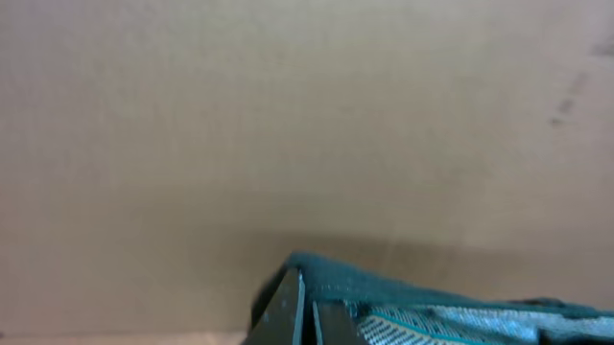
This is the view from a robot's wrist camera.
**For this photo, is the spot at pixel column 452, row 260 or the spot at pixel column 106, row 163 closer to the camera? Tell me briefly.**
The spot at pixel column 106, row 163 is in front.

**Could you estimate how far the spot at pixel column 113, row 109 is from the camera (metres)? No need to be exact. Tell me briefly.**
0.36 metres or so.

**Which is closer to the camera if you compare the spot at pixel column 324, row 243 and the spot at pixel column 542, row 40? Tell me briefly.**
The spot at pixel column 542, row 40 is closest.

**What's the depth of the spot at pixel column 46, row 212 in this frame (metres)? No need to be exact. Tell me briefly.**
Maybe 0.43 metres.

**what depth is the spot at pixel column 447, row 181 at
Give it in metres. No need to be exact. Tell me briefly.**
Around 0.48 metres.

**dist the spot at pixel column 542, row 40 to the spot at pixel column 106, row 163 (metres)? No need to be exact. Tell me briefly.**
approx 0.56 metres

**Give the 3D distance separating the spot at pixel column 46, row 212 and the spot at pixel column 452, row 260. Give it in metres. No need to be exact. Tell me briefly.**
Best guess: 0.66 metres.

